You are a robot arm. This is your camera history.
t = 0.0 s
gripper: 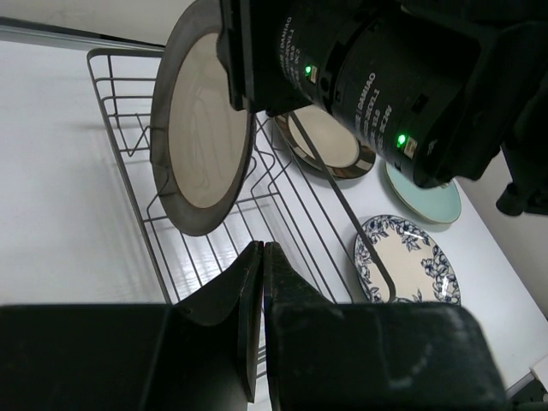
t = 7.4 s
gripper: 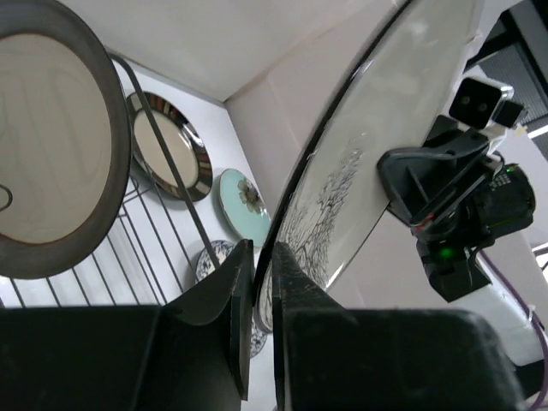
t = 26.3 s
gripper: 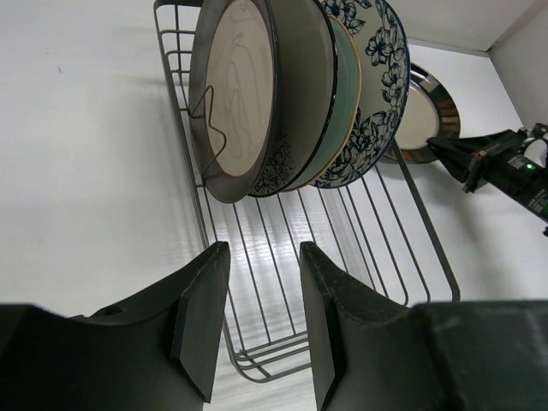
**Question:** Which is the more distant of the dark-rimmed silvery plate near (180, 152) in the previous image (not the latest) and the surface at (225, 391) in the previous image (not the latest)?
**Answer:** dark-rimmed silvery plate near (180, 152) in the previous image (not the latest)

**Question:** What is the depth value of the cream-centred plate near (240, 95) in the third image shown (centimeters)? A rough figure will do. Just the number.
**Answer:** 32

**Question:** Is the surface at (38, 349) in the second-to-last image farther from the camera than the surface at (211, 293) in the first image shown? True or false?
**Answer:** false

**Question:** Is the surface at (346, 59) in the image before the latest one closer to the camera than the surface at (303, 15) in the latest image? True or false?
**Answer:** false

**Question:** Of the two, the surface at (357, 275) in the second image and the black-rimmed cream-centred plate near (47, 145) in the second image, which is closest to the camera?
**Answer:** black-rimmed cream-centred plate near (47, 145) in the second image

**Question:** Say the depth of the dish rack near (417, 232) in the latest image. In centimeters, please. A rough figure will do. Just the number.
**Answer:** 50

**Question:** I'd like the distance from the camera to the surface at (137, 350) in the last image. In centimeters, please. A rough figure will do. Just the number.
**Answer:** 5

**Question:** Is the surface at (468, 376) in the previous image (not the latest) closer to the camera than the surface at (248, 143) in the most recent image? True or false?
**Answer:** true

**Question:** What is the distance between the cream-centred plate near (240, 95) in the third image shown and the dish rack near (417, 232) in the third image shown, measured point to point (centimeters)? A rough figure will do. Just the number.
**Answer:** 34

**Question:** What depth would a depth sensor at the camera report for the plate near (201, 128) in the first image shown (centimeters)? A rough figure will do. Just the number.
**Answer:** 31

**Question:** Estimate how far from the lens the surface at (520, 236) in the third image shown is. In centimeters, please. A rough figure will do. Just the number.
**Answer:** 58

